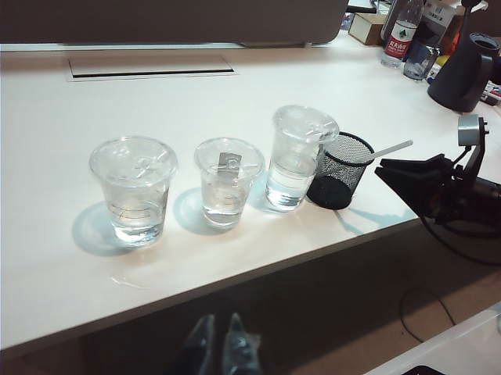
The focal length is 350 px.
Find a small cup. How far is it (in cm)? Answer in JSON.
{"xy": [228, 183], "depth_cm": 45.7}
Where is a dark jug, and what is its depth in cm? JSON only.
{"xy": [463, 70], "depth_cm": 92.1}
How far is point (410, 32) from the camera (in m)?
1.079
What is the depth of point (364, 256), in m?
1.510
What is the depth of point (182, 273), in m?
0.457
